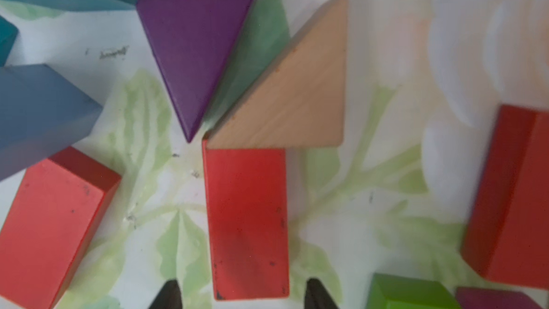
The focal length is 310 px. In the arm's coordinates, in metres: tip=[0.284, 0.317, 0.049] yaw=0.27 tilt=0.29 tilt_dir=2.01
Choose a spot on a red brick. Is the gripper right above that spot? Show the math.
Red brick: pixel (245, 218)
Spot straight below the gripper: (246, 247)
Offset right in the picture ≈ -0.001 m
Offset up in the picture ≈ 0.012 m
Picture right, in the arm's axes = (cos(yaw), sin(yaw)) = (cos(0.27), sin(0.27)) = (0.964, 0.267)
Picture up, in the arm's axes = (-sin(yaw), cos(yaw)) = (-0.267, 0.964)
Move = offset right * picture right + offset up * picture up = -0.001 * (0.964, 0.267) + 0.012 * (-0.267, 0.964) = (-0.004, 0.011) m
Goal = tip + move = (0.284, 0.317) + (-0.004, 0.011) = (0.280, 0.328) m
Length of the move = sqrt((-0.004)^2 + 0.011^2) = 0.012 m
Lined up (within 0.02 m)? 0.012 < 0.02, so yes
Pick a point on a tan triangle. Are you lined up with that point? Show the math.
Tan triangle: pixel (291, 94)
Spot straight below the gripper: (246, 247)
Offset right in the picture ≈ 0.014 m
Offset up in the picture ≈ 0.056 m
Picture right, in the arm's axes = (cos(yaw), sin(yaw)) = (cos(0.27), sin(0.27)) = (0.964, 0.267)
Picture up, in the arm's axes = (-sin(yaw), cos(yaw)) = (-0.267, 0.964)
Move = offset right * picture right + offset up * picture up = 0.014 * (0.964, 0.267) + 0.056 * (-0.267, 0.964) = (-0.001, 0.058) m
Goal = tip + move = (0.284, 0.317) + (-0.001, 0.058) = (0.283, 0.375) m
Length of the move = sqrt((-0.001)^2 + 0.058^2) = 0.058 m
Lined up (within 0.02 m)? 0.058 >= 0.02, so no
